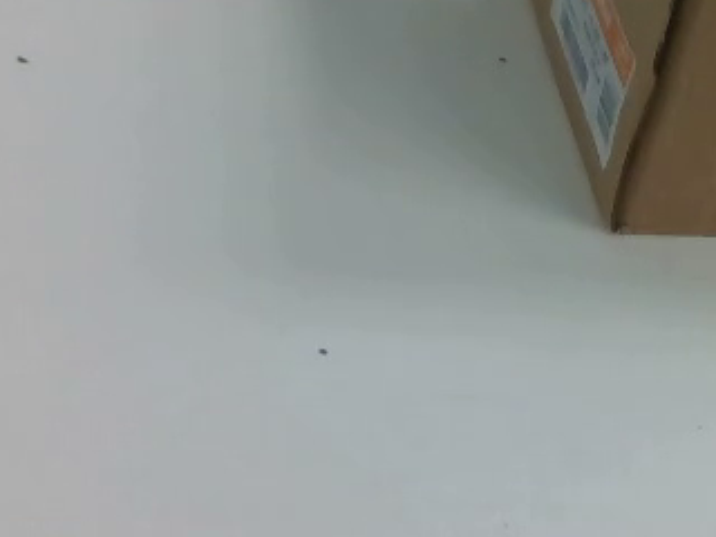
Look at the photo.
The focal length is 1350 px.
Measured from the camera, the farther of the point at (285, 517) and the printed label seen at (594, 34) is the printed label seen at (594, 34).
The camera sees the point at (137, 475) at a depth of 0.397 metres.
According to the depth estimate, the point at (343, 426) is 0.418 metres from the camera.
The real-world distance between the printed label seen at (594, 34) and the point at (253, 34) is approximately 0.143 metres.
